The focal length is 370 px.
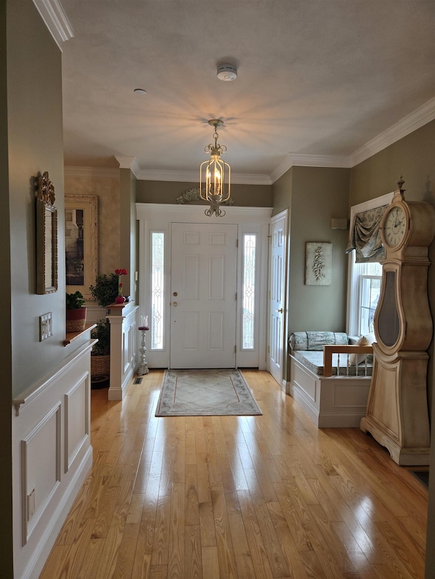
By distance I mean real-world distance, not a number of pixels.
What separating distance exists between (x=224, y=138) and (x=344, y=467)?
3.15 meters

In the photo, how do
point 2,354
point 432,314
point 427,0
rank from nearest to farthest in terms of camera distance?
point 2,354, point 427,0, point 432,314

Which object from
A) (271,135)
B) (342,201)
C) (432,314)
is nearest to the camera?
(432,314)

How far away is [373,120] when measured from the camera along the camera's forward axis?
3.21 meters

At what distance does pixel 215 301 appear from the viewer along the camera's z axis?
5.29 metres

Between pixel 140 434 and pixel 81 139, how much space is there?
296cm

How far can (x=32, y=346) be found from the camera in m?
1.73

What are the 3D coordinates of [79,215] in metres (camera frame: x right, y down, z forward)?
(-1.82, -0.97, 4.90)

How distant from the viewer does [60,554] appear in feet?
6.25

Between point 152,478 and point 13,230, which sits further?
point 152,478

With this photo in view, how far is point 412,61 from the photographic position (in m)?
2.29

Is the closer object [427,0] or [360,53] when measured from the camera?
[427,0]

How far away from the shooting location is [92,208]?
4.89m

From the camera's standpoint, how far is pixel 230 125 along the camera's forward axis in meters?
3.40

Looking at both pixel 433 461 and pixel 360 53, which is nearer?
pixel 433 461

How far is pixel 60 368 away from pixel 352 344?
3.17m

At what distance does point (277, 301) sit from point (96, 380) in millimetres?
2469

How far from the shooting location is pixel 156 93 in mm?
2770

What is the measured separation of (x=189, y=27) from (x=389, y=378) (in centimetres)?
285

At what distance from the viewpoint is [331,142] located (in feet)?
12.5

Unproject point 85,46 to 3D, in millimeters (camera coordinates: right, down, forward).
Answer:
(-779, -1441, 2207)

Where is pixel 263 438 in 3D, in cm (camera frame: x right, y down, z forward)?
(40, 129, 324)

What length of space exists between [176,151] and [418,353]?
3.16m
